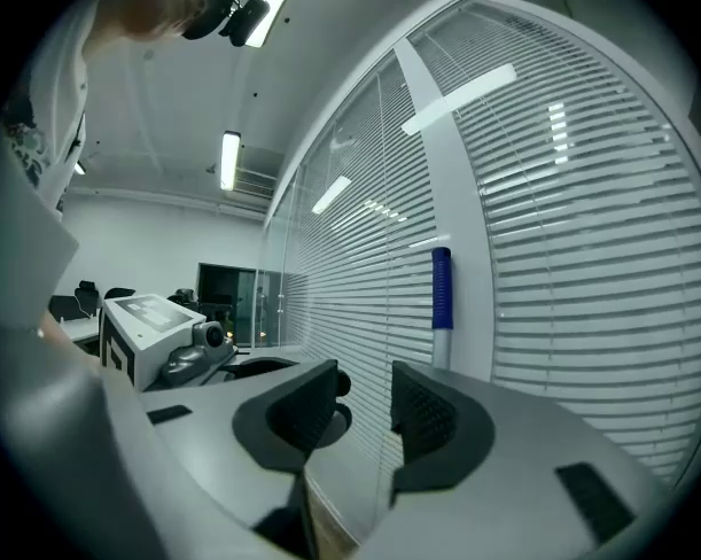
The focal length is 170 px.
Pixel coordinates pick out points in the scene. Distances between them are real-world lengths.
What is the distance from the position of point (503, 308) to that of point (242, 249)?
4159 millimetres

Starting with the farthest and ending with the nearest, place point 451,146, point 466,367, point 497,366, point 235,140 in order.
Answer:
1. point 235,140
2. point 451,146
3. point 466,367
4. point 497,366

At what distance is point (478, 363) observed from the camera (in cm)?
21.7

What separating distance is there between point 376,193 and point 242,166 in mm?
3813

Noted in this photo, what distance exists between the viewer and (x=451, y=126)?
26.9 centimetres

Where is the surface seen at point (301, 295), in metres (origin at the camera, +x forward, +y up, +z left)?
(0.921, -0.084, 0.267)

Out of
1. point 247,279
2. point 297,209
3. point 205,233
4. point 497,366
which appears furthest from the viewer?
point 247,279

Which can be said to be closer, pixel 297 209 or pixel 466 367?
pixel 466 367

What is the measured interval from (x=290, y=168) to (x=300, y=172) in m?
0.624

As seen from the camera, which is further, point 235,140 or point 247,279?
point 247,279

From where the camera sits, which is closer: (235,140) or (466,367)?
(466,367)

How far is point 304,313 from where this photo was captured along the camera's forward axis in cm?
85.1

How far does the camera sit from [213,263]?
307.5 centimetres

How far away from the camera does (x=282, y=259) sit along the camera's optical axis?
4.468 feet

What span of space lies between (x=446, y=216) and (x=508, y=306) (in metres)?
0.193

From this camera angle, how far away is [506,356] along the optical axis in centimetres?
18.7

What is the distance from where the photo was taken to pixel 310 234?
2.992 feet

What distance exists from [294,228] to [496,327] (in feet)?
4.155

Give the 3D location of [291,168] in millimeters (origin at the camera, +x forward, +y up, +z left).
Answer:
(1726, 1267, 680)

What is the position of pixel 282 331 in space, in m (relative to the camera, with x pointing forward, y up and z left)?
(1.168, -0.361, 0.480)

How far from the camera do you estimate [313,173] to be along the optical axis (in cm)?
104.8

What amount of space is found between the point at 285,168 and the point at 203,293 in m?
3.002

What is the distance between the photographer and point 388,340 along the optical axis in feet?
1.267
